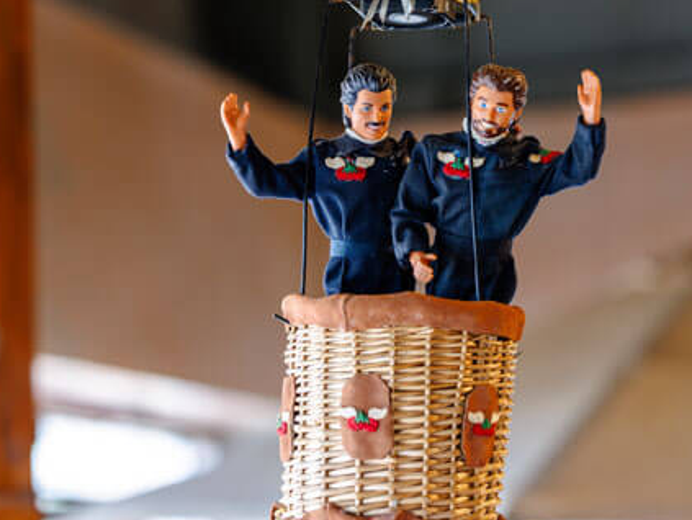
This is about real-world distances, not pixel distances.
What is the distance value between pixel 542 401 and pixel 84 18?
5.99ft

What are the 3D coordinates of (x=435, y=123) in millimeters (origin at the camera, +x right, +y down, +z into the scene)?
(326, -495, 4890)

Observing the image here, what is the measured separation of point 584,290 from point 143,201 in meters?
1.61

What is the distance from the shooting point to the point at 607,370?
241cm

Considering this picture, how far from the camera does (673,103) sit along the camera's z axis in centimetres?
463

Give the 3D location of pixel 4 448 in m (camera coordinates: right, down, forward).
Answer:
(-0.62, 0.35, 2.51)

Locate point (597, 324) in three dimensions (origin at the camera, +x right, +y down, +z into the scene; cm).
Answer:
(50, 13, 268)

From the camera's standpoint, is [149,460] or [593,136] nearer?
[593,136]

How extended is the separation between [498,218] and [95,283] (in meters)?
2.87

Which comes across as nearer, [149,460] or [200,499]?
[200,499]

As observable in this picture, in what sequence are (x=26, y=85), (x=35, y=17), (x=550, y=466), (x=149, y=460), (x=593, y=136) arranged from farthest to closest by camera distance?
(x=149, y=460)
(x=35, y=17)
(x=26, y=85)
(x=550, y=466)
(x=593, y=136)

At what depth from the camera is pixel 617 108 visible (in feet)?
15.5

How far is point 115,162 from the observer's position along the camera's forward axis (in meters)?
3.75

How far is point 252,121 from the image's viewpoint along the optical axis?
4.29m

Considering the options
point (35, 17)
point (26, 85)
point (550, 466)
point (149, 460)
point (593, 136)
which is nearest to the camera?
point (593, 136)

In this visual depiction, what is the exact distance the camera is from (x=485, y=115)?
0.85m

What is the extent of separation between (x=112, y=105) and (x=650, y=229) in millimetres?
1925

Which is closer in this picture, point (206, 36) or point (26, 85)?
point (26, 85)

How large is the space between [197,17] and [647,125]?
5.20 ft

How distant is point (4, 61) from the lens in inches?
103

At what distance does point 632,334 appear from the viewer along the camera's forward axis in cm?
250

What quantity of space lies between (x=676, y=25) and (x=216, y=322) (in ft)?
6.01

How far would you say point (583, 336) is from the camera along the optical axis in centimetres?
267
